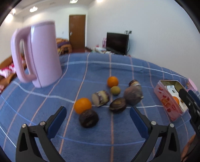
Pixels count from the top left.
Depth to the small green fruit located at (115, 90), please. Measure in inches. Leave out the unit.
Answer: 7.9
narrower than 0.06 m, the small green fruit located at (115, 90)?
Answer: Yes
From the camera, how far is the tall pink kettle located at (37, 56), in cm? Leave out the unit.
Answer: 15.8
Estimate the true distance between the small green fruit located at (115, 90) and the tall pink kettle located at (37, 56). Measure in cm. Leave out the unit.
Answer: 24.6
